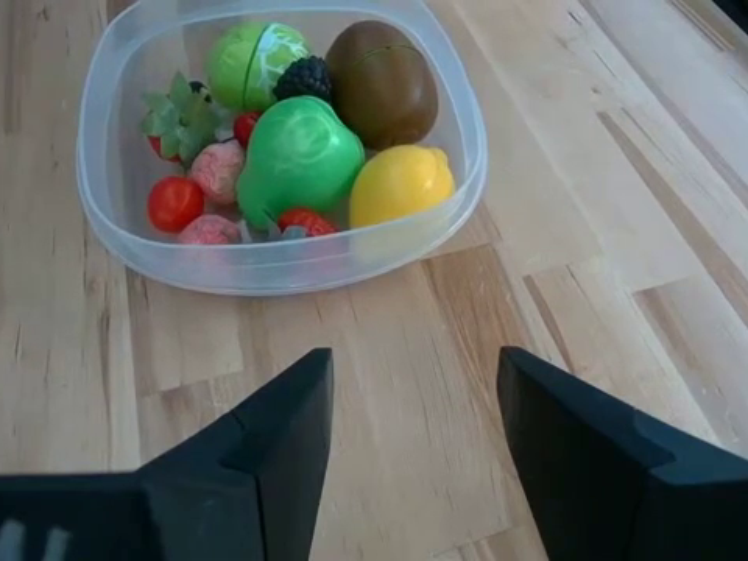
Facing the same way as the lens, would the tupperware be off to your left or right? left
Drawing a vertical line through the produce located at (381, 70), how many of the tupperware and the produce lie strictly to its right in the picture: none or one? none
